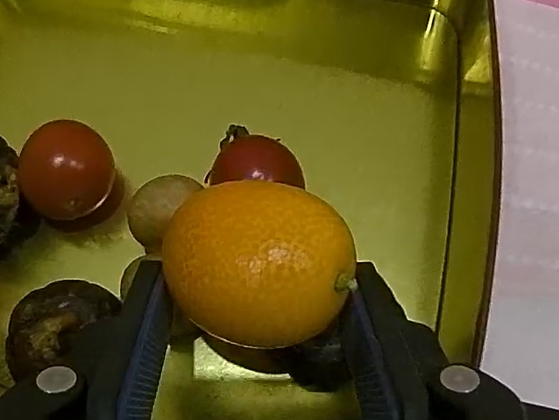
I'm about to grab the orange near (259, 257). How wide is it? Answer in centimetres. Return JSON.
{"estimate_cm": 3.9}

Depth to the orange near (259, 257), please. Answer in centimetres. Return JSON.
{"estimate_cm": 10.0}

